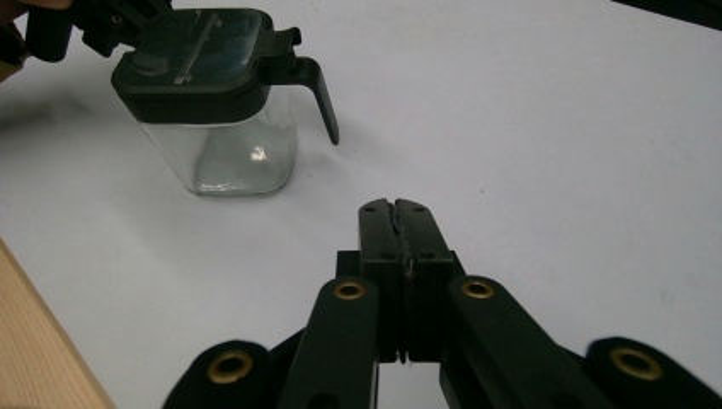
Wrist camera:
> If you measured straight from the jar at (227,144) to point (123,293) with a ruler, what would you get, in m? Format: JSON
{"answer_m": 0.103}
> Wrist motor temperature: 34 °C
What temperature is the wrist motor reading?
The wrist motor is reading 34 °C.
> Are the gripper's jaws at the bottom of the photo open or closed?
The gripper's jaws are closed.
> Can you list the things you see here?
I see a clear container with a dark lid and handle, a black gripper, part of another black device at the upper left, a white surface and a light wood edge.
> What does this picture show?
A black gripper points across a white surface toward a clear container with a dark lid and handle, with another black device touching or near it at the upper left.
